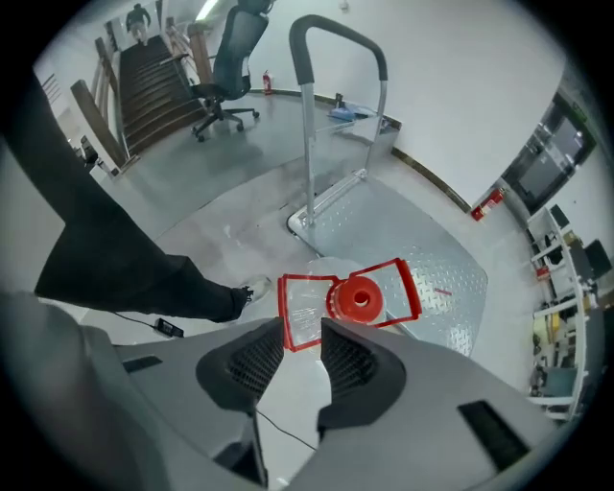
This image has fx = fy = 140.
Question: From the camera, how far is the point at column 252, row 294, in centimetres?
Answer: Depth: 59.0 cm.

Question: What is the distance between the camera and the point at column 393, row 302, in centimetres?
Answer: It's 45.9 cm away.

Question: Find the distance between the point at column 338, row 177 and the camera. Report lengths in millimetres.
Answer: The depth is 1056 mm.

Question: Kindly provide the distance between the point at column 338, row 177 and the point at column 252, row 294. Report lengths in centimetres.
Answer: I get 101.2 cm.

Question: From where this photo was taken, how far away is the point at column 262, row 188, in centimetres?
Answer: 69.6 cm or so.

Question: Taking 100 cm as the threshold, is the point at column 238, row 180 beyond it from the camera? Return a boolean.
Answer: false

